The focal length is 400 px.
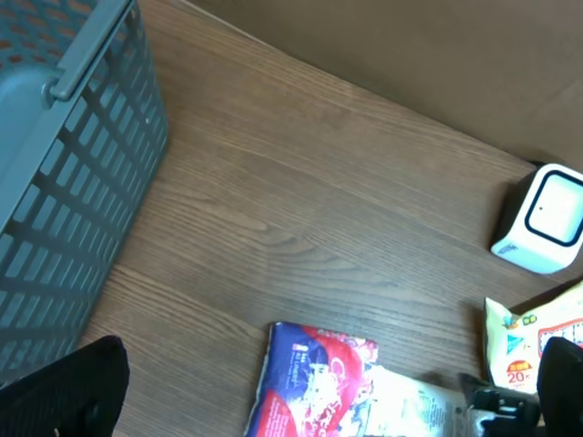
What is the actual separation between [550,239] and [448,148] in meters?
0.190

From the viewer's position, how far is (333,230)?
52.9cm

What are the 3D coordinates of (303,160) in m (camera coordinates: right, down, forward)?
(0.017, -0.081, 0.556)

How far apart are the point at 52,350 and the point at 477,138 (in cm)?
59.8

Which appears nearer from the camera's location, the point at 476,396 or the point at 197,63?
the point at 476,396

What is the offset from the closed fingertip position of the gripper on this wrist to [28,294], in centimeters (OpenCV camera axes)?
(-20.9, 2.5, 22.6)

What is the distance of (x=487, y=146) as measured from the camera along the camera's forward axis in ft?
1.882

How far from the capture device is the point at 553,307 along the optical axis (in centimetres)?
47.3

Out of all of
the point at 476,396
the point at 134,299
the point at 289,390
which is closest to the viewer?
the point at 476,396

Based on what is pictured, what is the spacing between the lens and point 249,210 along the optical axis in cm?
53.3

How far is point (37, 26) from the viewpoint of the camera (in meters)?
0.491

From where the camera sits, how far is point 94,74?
1.005ft

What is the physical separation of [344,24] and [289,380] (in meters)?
0.442

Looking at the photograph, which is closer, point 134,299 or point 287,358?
point 287,358

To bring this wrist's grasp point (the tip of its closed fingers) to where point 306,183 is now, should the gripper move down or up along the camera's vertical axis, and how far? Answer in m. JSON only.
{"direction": "up", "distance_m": 0.082}

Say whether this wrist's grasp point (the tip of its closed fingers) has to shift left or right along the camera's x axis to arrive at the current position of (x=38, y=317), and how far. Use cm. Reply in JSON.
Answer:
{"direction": "left", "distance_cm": 21.9}

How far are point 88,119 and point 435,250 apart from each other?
42.7 centimetres

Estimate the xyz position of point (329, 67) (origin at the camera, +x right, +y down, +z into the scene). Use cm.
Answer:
(5.8, -22.8, 59.2)

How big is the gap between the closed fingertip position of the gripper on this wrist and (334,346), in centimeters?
35.6

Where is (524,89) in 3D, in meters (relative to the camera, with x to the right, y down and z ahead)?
(0.286, -0.160, 0.460)

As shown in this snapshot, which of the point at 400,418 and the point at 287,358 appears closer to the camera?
the point at 287,358

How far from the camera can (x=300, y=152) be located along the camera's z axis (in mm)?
559

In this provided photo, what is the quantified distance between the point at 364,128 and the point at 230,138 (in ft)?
0.638

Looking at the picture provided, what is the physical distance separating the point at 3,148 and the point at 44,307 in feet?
0.923

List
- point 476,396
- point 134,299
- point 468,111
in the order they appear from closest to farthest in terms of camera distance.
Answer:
point 476,396
point 134,299
point 468,111

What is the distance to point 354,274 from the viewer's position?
1.683 ft

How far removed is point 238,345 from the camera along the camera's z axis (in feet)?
1.593
